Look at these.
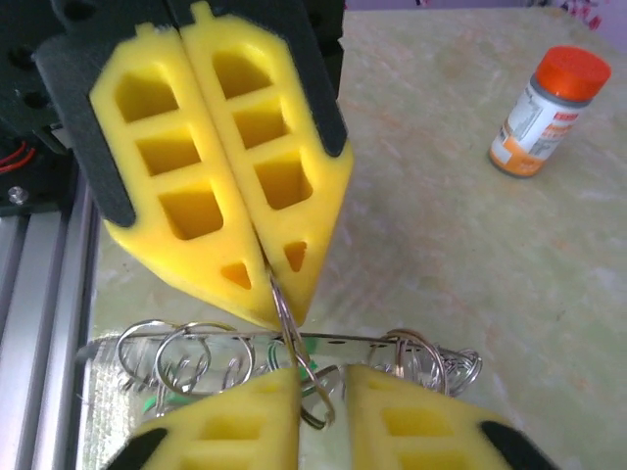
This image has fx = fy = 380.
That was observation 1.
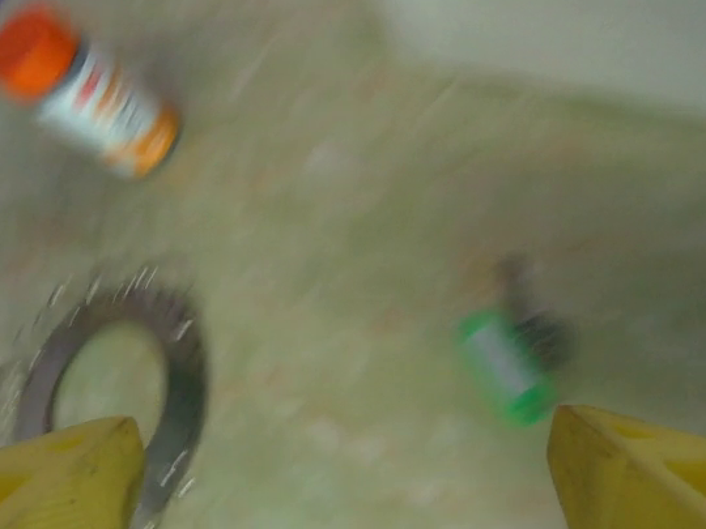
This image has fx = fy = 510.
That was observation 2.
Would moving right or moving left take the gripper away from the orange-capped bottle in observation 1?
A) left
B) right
A)
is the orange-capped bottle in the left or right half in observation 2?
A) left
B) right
A)
